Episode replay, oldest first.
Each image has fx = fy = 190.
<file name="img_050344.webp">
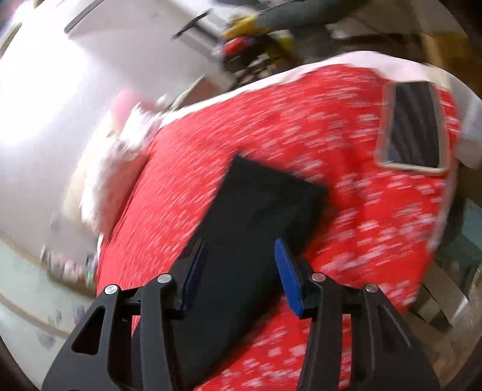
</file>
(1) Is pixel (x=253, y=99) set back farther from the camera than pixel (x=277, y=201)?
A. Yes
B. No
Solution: A
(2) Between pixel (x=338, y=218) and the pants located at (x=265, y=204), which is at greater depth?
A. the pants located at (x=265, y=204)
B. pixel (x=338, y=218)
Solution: A
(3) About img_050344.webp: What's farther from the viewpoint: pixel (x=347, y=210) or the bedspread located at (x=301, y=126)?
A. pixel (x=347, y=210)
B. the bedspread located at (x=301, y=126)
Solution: B
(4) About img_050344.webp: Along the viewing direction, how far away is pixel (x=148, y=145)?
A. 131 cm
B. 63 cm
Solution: A
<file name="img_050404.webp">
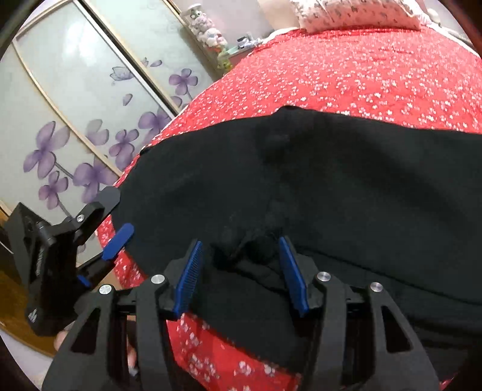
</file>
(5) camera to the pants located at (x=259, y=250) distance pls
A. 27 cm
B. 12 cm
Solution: B
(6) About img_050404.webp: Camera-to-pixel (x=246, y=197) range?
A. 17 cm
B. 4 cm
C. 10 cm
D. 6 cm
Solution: A
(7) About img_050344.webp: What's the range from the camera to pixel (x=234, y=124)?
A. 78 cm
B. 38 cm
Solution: B
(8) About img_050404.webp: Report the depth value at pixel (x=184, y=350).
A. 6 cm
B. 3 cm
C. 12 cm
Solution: C
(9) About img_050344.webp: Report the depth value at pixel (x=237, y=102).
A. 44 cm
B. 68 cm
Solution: A
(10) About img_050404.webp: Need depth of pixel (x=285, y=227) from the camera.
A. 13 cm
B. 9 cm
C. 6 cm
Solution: A
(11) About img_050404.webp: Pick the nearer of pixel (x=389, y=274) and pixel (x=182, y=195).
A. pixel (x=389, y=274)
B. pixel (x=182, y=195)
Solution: A
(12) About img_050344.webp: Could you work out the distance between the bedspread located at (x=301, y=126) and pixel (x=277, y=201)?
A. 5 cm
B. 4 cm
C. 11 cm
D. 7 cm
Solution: C
